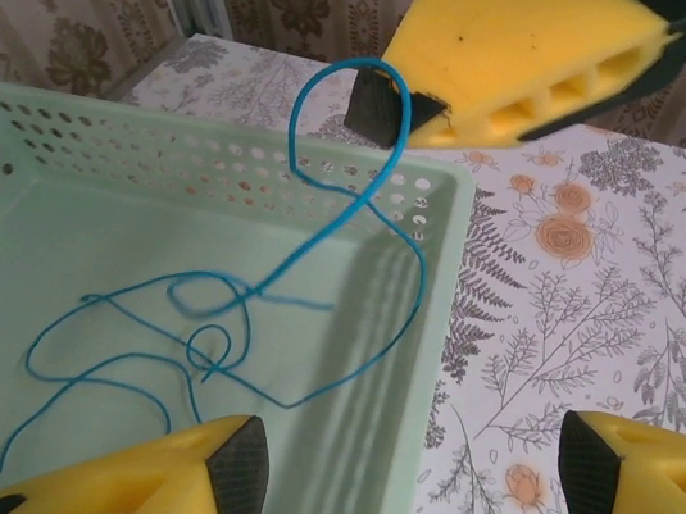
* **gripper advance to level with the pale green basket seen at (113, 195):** 27.9 centimeters
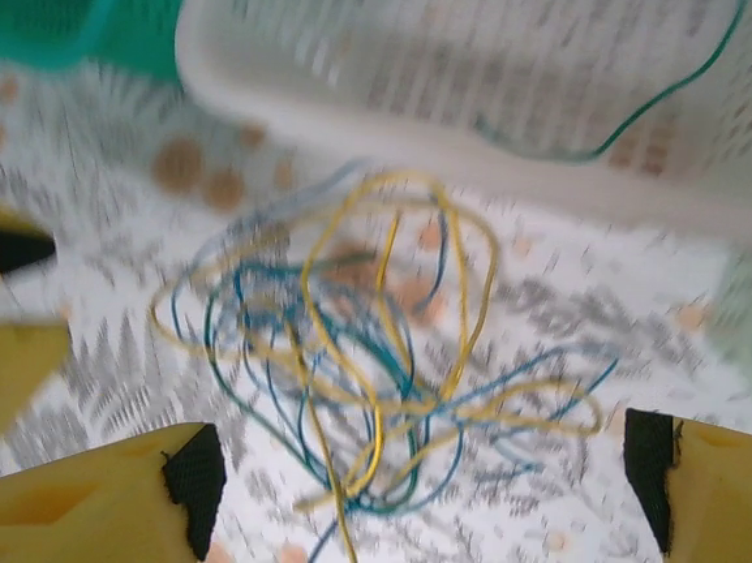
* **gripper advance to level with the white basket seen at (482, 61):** 23.6 centimeters
